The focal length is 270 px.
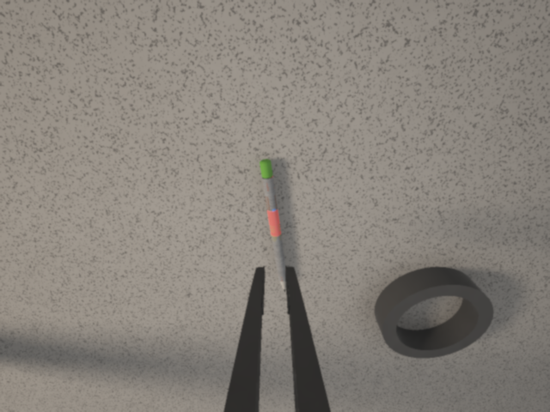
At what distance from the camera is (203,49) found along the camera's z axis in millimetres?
174

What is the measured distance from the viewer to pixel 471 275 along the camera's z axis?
261mm

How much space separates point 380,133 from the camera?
0.650ft

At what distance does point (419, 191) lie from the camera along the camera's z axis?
22.0 centimetres

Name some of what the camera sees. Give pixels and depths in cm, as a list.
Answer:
- pen (273, 218): 22.2 cm

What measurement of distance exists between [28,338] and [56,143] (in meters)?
0.251

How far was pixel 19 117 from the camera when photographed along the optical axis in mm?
194

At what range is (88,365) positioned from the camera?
12.89 inches

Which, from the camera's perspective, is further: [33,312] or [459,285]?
[33,312]

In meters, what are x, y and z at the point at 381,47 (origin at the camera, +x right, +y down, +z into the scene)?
(0.069, -0.102, 0.173)

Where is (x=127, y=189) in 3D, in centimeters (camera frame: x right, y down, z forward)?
(-12.0, -1.4, 22.0)

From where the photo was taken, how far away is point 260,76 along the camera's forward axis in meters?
0.181

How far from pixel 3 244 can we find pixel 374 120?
33.8cm

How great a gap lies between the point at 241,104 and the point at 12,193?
205 mm

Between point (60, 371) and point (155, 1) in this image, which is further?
point (60, 371)

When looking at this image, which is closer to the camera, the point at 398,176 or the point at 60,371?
the point at 398,176

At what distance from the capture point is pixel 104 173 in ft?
0.700

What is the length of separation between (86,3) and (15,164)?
0.135 metres
